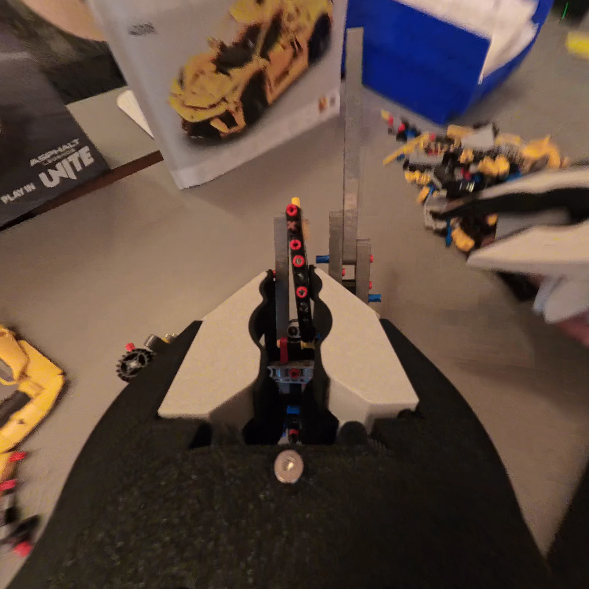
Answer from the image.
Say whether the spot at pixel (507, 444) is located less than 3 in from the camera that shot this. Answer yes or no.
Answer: No
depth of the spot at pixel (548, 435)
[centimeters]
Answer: 20.0 cm
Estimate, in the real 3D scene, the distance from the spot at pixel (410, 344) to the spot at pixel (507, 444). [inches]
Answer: 7.8 in
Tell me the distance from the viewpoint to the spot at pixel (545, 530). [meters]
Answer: 0.173 m
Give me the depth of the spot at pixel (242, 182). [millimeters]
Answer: 301 mm
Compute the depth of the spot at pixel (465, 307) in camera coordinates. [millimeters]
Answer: 246 mm
